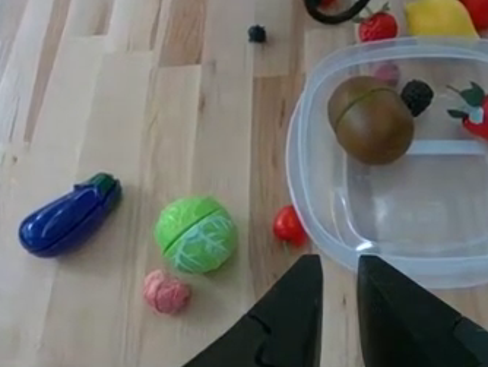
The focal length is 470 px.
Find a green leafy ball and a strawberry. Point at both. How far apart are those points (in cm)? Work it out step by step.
Green leafy ball: pixel (195, 228), depth ≈ 29.2 cm
Strawberry: pixel (377, 25), depth ≈ 37.6 cm
Offset across the image ≈ 20.0 cm
Depth offset = 37.6 - 29.2 = 8.4 cm
Straight-line distance = sqrt(offset across the image^2 + depth offset^2) = sqrt(20.0^2 + 8.4^2) = 21.7 cm
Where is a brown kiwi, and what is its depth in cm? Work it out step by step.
Position in the image: (367, 111)
Opposite edges: (337, 136), (404, 103)
Size in the image = sqrt((404 - 337)^2 + (136 - 103)^2) = 75 px
True size ≈ 5.0 cm
Depth = focal length * true size / size in the image = 470 * 5.0 / 75 = 31.3 cm
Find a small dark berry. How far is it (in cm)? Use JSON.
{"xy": [415, 92], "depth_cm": 34.3}
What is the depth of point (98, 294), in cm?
31.3
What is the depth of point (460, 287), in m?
0.30
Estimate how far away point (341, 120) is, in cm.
33.3
